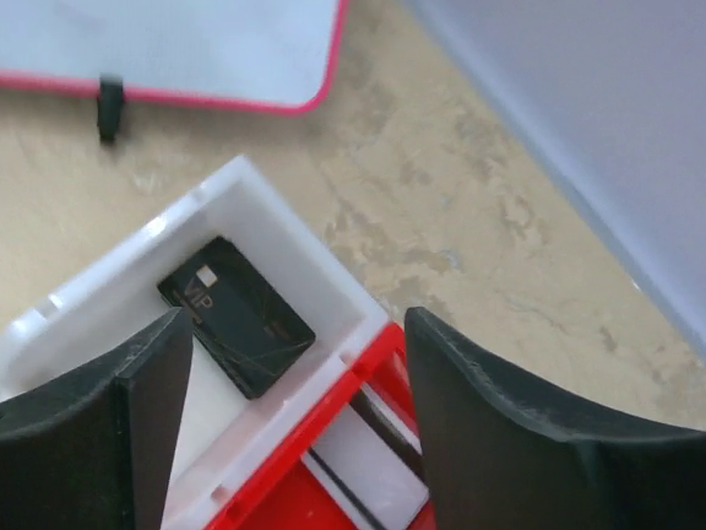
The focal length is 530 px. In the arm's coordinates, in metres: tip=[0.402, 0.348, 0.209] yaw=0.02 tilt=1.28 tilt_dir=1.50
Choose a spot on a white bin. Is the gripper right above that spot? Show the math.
White bin: pixel (289, 223)
Going straight down, the gripper lands at: (205, 398)
Error right in the image ≈ 0.028 m
Error up in the image ≈ 0.081 m
Image right, in the arm's axes = (cos(yaw), sin(yaw)) = (cos(0.02), sin(0.02)) = (1.000, 0.020)
Image up, in the arm's axes = (-sin(yaw), cos(yaw)) = (-0.020, 1.000)
Move = error right × image right + error up × image up = 0.028 × (1.000, 0.020) + 0.081 × (-0.020, 1.000) = (0.026, 0.082) m
Goal = tip + move = (0.402, 0.348) + (0.026, 0.082) = (0.428, 0.430) m
Distance to move = √(0.026² + 0.082²) = 0.086 m
Lined up (within 0.02 m)? 0.086 ≥ 0.02, so no
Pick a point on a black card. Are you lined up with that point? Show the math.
Black card: pixel (237, 315)
Going straight down, the gripper lands at: (205, 398)
Error right in the image ≈ 0.014 m
Error up in the image ≈ 0.048 m
Image right, in the arm's axes = (cos(yaw), sin(yaw)) = (cos(0.02), sin(0.02)) = (1.000, 0.020)
Image up, in the arm's axes = (-sin(yaw), cos(yaw)) = (-0.020, 1.000)
Move = error right × image right + error up × image up = 0.014 × (1.000, 0.020) + 0.048 × (-0.020, 1.000) = (0.013, 0.048) m
Goal = tip + move = (0.402, 0.348) + (0.013, 0.048) = (0.415, 0.396) m
Distance to move = √(0.013² + 0.048²) = 0.050 m
Lined up (within 0.02 m)? 0.050 ≥ 0.02, so no
